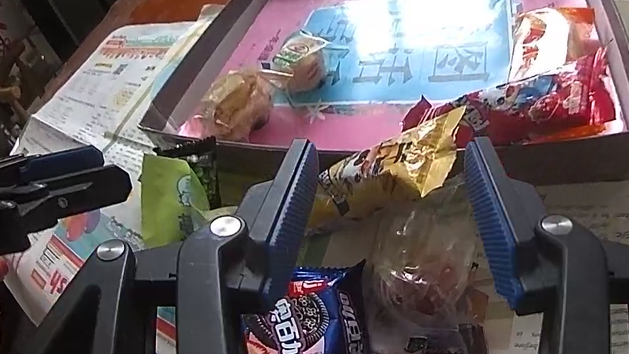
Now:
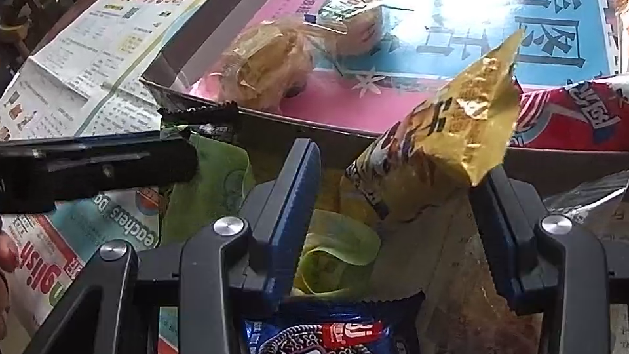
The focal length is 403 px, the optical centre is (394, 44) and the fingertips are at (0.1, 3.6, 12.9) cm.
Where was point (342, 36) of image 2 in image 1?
[290, 77]
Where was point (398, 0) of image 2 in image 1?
[339, 40]
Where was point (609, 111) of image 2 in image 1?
[482, 117]
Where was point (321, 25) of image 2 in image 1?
[274, 70]
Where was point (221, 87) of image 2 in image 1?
[202, 126]
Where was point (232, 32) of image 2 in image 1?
[208, 80]
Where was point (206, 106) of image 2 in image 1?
[191, 142]
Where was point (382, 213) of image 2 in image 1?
[342, 210]
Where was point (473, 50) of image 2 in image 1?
[397, 76]
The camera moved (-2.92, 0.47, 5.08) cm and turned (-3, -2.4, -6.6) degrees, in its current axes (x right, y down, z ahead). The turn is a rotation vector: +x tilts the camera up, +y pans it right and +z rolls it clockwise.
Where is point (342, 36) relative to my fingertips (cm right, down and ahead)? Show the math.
Match in image 1: (290, 77)
Lens distortion: small
Without the rotation = (290, 77) rotated by (3, 2.4, 6.6) degrees = (306, 45)
Shift in x = 306 − 342 = -36 px
Pixels from centre = 306 − 394 = -88 px
Depth = (focal length × move right − pixels from centre × move ahead) / shift = (403 × (-2.92) − (-88) × 5.08) / (-36) = (-1176.76 − (-447.04)) / (-36) = -729.72 / (-36) = 20.3 cm
Right of the camera = (x − centre x) × depth / focal length = (342 − 394) × 20.3 / 403 = -2.6 cm
Down from the camera = (y − centre y) × depth / focal length = (36 − 44) × 20.3 / 403 = -0.4 cm
From the fingertips = (right, down, depth) − fingertips = (-2.6, -0.4, 20.3) − (0.1, 3.6, 12.9) = (-2.7, -4.0, 7.4) cm
Between the fingers? no
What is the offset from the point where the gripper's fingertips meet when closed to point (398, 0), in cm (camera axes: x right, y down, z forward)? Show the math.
Match in image 1: (339, 40)
Lens distortion: small
Without the rotation = (339, 40) rotated by (3, 2.4, 6.6) degrees = (358, 14)
Shift in x = 358 − 398 = -40 px
Pixels from centre = 358 − 394 = -36 px
Depth = (focal length × move right − pixels from centre × move ahead) / shift = (403 × (-2.92) − (-36) × 5.08) / (-40) = (-1176.76 − (-182.88)) / (-40) = -993.88 / (-40) = 24.8 cm
Right of the camera = (x − centre x) × depth / focal length = (398 − 394) × 24.8 / 403 = 0.2 cm
Down from the camera = (y − centre y) × depth / focal length = (0 − 44) × 24.8 / 403 = -2.7 cm
From the fingertips = (right, down, depth) − fingertips = (0.2, -2.7, 24.8) − (0.1, 3.6, 12.9) = (0.1, -6.3, 11.9) cm
Between the fingers? no
